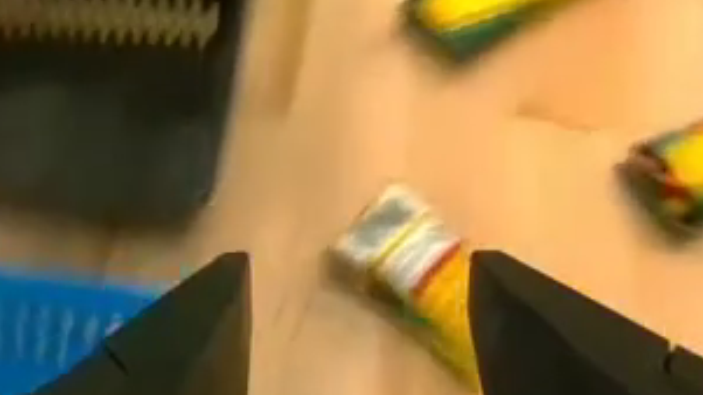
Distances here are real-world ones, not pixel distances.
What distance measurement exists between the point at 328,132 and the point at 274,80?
33mm

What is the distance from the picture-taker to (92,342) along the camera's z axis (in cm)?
22.4

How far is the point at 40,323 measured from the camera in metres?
0.22

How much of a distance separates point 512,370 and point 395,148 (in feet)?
0.68

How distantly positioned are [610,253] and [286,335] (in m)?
0.12

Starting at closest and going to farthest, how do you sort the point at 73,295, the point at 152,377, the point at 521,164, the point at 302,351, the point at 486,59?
the point at 152,377
the point at 73,295
the point at 302,351
the point at 521,164
the point at 486,59

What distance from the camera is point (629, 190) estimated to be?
29.4 centimetres

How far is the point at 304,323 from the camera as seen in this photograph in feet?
0.85

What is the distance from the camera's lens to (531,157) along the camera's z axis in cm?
29.8

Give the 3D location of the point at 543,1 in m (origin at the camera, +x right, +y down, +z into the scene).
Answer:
(0.081, -0.084, 0.323)

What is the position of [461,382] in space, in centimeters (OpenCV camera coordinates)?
(3.5, 6.0, 25.5)

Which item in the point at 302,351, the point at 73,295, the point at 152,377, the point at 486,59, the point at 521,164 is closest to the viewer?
the point at 152,377

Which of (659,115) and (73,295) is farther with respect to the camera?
(659,115)

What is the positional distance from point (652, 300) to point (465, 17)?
0.421ft

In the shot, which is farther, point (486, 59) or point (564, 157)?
point (486, 59)

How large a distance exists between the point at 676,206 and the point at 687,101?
0.06 metres

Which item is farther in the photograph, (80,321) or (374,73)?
(374,73)

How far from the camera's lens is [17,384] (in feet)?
0.79

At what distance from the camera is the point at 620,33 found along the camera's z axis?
33.2 centimetres

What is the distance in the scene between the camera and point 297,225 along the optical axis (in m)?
0.28

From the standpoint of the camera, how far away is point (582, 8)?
0.34 meters

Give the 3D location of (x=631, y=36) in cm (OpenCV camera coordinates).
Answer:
(12.1, -7.0, 33.2)

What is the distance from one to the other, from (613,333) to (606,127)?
242 millimetres
